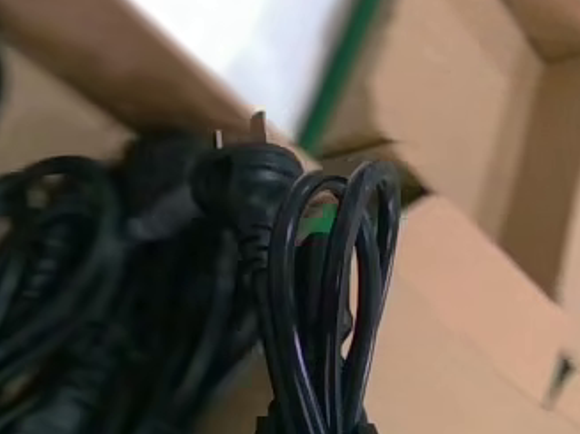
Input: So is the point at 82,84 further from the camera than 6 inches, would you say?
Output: Yes.
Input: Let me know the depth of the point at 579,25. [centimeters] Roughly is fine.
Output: 52 centimeters.
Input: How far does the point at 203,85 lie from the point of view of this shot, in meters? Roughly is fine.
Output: 0.26 meters.
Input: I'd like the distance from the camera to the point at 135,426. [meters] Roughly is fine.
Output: 0.25 meters.
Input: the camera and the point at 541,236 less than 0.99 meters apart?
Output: Yes.
